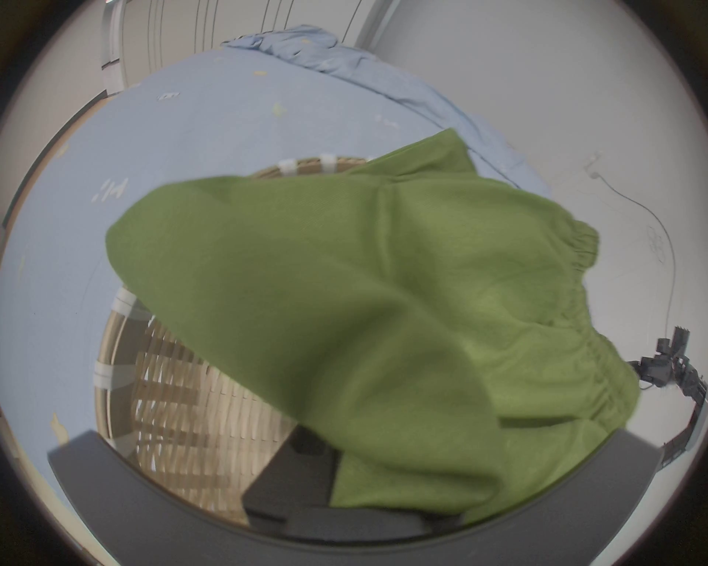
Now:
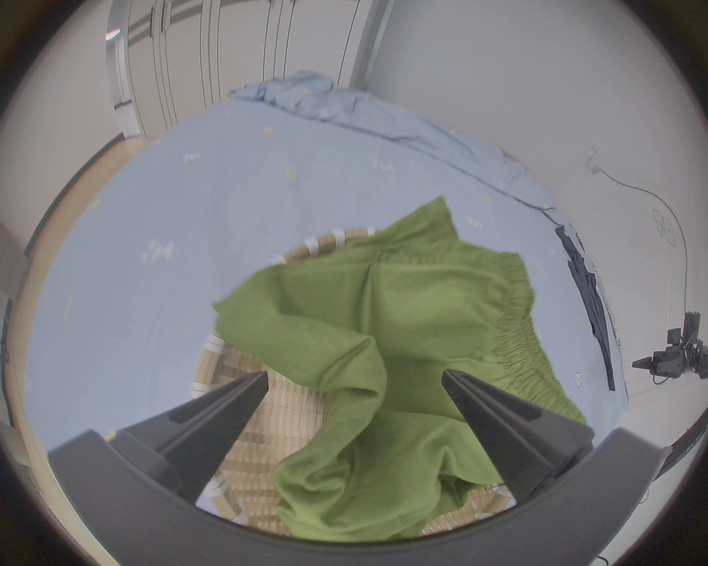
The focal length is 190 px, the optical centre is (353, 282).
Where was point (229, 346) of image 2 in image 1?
[142, 305]
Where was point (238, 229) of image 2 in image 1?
[205, 166]
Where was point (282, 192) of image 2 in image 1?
[265, 130]
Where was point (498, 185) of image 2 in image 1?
[501, 168]
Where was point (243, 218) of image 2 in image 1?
[213, 155]
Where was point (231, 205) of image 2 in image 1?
[202, 142]
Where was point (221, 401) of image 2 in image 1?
on the gripper
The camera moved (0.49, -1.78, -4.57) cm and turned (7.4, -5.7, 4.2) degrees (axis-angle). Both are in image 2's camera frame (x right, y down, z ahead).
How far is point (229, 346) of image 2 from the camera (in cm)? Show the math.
Same point in image 1: (142, 305)
Lens distortion: too large to triangulate
Estimated depth ≈ 9.7 cm
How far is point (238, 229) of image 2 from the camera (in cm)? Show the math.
Same point in image 1: (205, 166)
Lens distortion: too large to triangulate
Estimated depth ≈ 21.6 cm
